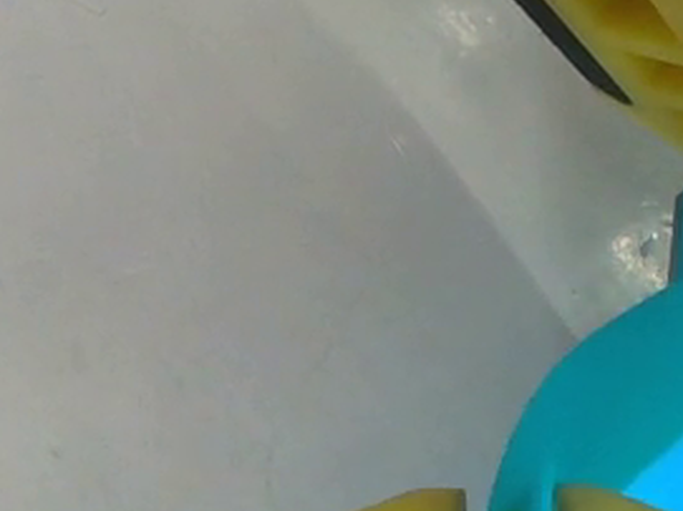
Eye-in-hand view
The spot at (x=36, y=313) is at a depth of 0.149 metres.
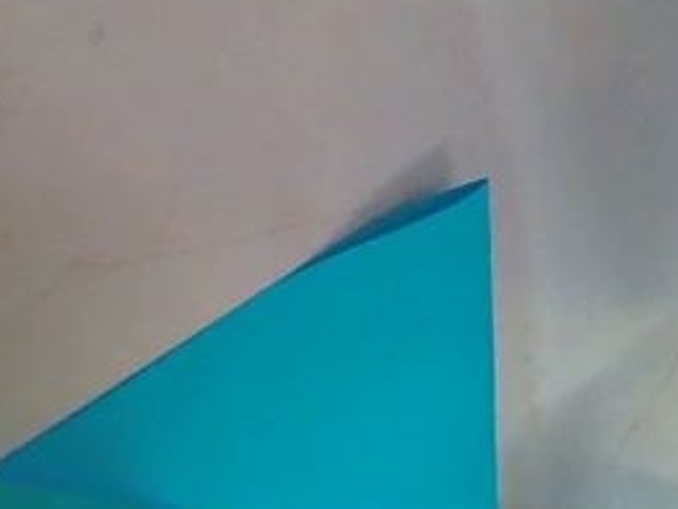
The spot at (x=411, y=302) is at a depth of 0.122 metres.
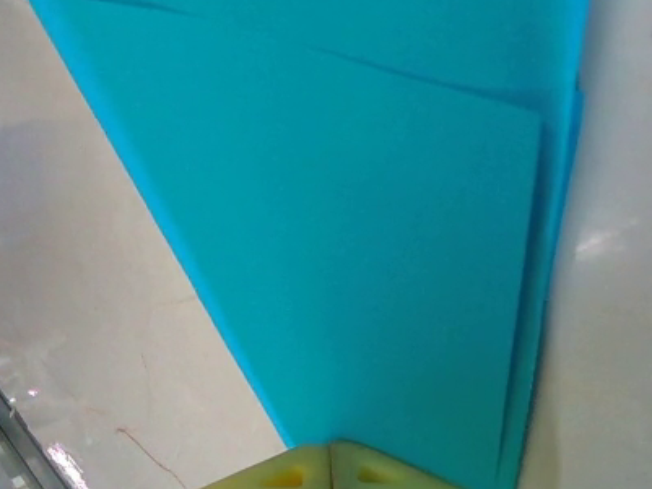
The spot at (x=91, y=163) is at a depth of 0.127 metres.
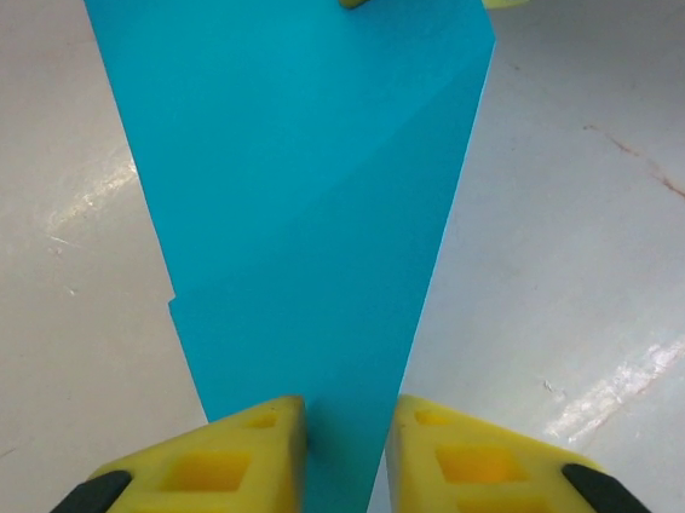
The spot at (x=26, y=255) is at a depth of 0.132 metres.
